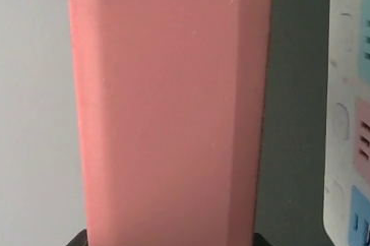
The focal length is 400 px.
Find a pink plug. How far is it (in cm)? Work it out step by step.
Location: (168, 122)
Edge pixels: (79, 131), (261, 131)
Span in pixels = 261 − 79 = 182 px
Actual span ≈ 3.3 cm
Distance from the camera = focal length × actual span / span in pixels = 400 × 3.3 / 182 = 7.3 cm
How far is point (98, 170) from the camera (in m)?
0.074
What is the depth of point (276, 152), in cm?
43.8
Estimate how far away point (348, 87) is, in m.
0.173
